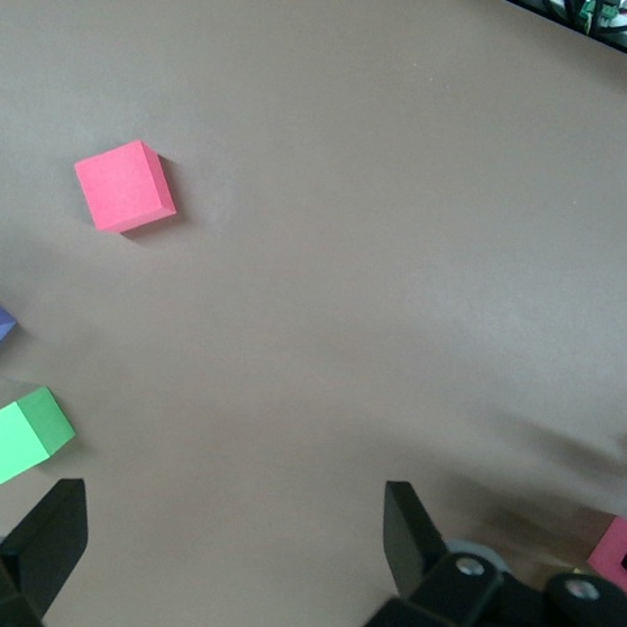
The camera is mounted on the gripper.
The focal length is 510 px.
(1) Toward the pink block at x=124, y=182, does the green block at x=25, y=431 need to move up or down in the image? Format: JSON
Solution: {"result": "up"}
(2) In image coordinates, is the pink block at x=124, y=182 located right or left of the green block at x=25, y=431? Format: JSON
Solution: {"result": "right"}
